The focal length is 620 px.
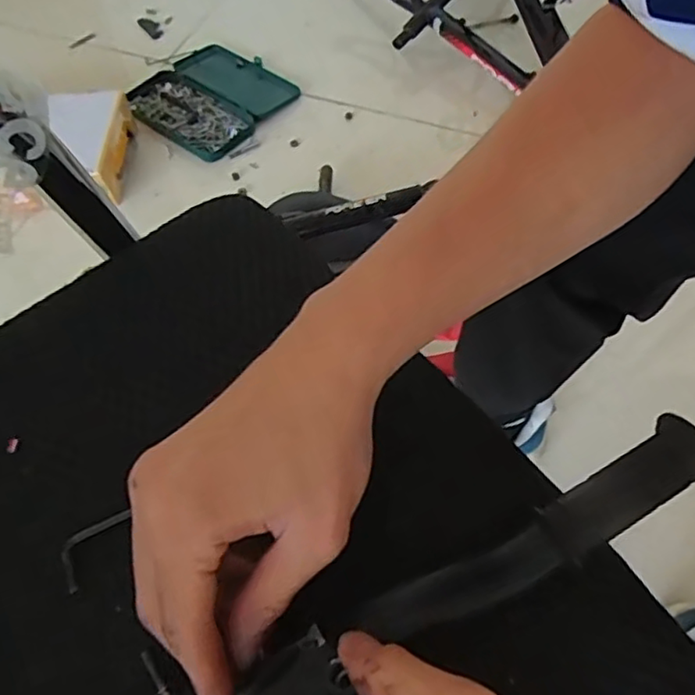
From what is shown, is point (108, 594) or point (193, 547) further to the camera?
point (108, 594)

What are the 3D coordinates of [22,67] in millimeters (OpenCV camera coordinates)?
(-713, -617, 1328)

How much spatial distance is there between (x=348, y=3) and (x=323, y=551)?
138.6 centimetres

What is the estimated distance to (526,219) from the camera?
0.254 metres

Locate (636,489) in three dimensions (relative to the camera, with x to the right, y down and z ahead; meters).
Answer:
(0.129, 0.062, 0.279)

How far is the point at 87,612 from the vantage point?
287 mm

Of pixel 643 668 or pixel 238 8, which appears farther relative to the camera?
pixel 238 8

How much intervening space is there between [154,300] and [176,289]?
1.4 cm

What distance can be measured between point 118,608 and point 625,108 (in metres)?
0.310

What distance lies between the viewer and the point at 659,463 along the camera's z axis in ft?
0.928

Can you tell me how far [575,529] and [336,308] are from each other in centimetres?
14.1

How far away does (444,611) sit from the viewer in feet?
0.829

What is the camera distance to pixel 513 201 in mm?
254

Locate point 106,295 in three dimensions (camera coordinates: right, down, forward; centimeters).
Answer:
(-14.2, -3.2, 36.5)

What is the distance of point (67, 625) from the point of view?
0.287m

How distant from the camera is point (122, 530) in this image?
0.301 metres

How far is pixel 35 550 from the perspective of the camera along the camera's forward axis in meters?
0.302

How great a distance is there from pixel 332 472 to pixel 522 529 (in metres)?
0.106

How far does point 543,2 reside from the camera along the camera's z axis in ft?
3.490

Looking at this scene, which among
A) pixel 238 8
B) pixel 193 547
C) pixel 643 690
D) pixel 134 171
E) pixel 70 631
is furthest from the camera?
pixel 238 8

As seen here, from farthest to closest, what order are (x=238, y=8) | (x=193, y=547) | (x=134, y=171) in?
(x=238, y=8) → (x=134, y=171) → (x=193, y=547)

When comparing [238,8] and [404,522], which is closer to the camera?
[404,522]

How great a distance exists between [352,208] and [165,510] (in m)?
0.637
